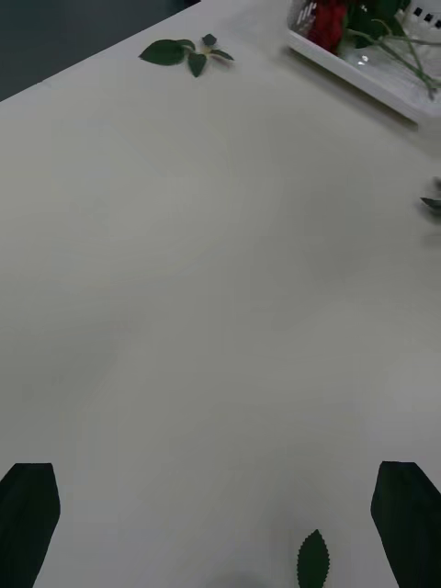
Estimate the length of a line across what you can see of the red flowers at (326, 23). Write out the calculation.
Physical span ~ 5.8 cm
Endpoints: (313, 21), (343, 27)
Span in pixels = sqrt((343 - 313)**2 + (27 - 21)**2) = 31 px
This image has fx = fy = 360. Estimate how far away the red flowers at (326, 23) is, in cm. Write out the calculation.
Depth = focal length * physical span / span in pixels = 360 * 5.8 / 31 = 67.4 cm
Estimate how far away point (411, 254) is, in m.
0.521
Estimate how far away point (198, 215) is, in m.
0.467
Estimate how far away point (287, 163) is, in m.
0.548
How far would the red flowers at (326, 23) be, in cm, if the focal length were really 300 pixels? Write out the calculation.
Depth = focal length * physical span / span in pixels = 300 * 5.8 / 31 = 56.1 cm
